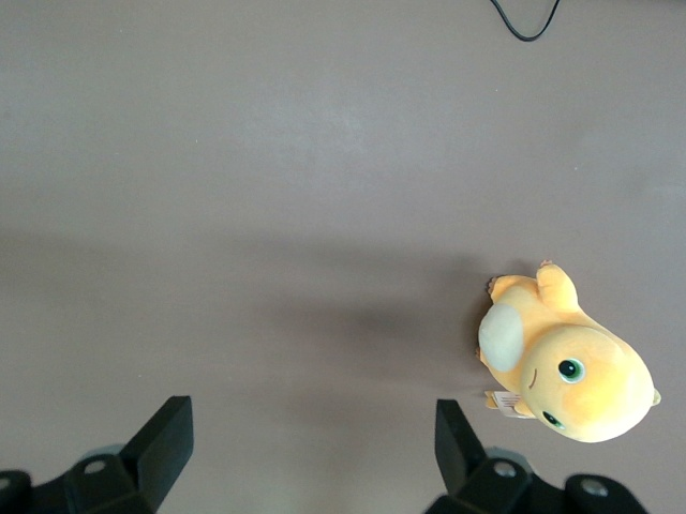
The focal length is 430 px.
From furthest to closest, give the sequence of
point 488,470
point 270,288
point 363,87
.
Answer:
point 270,288
point 363,87
point 488,470

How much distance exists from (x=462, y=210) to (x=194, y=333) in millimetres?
407

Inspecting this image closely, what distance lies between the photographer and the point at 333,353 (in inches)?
23.99

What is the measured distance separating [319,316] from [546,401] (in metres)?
0.30

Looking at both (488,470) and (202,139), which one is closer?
(488,470)

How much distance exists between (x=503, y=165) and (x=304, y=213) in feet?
0.88

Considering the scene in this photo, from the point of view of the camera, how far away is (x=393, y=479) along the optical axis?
648 mm

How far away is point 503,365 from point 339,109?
376mm

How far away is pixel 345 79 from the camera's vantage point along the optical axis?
53.6 cm

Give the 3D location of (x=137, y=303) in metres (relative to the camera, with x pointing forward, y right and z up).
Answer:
(0.587, -0.291, -0.069)

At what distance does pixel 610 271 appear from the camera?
1.912 ft

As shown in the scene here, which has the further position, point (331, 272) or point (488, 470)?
point (331, 272)

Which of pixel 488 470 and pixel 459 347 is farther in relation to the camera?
pixel 459 347

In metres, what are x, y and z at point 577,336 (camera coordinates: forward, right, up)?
(0.412, 0.219, -0.080)

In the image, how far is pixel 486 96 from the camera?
0.54 m

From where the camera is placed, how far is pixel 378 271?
58.5 centimetres

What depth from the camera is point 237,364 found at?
0.61 meters

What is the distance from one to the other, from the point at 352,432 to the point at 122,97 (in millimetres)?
551

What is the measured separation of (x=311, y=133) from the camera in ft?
1.79

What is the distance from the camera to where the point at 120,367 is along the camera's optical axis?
60.6 cm

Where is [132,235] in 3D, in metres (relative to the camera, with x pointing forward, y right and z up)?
(0.567, -0.288, 0.025)

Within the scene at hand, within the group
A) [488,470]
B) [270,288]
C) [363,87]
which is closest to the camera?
[488,470]

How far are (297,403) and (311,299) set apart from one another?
0.16m
